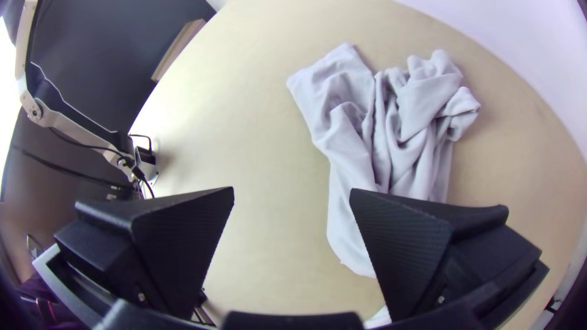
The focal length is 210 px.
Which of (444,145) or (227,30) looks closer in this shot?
(444,145)

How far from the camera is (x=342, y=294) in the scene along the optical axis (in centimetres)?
23.4

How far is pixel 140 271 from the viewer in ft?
0.129

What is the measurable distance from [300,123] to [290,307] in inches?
11.95

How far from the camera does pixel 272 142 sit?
1.149 ft

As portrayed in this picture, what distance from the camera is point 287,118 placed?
0.352 metres

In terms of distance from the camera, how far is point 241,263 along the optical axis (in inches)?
12.00

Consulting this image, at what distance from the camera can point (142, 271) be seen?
0.131ft

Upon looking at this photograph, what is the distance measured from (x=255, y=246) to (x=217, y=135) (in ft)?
0.737

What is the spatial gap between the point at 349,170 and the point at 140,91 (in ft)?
5.667

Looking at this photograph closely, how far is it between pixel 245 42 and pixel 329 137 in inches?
13.32

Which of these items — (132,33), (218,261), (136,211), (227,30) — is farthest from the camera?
(132,33)

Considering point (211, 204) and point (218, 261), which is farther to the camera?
point (218, 261)

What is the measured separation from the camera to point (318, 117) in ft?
0.958

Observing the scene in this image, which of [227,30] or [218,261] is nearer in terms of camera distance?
[218,261]

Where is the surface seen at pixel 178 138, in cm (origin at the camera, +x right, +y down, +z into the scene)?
(-27.3, -0.3, 45.4)

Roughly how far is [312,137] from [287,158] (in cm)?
6.2

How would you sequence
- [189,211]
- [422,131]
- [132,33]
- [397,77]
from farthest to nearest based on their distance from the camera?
[132,33], [397,77], [422,131], [189,211]

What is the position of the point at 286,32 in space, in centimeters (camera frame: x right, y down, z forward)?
(-1.3, -23.5, 41.8)

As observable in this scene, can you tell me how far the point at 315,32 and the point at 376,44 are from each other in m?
0.127

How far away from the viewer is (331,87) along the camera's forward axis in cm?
30.2

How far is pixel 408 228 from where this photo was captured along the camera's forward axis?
0.198 feet

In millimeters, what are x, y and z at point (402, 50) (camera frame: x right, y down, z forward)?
(192, -156, 306)
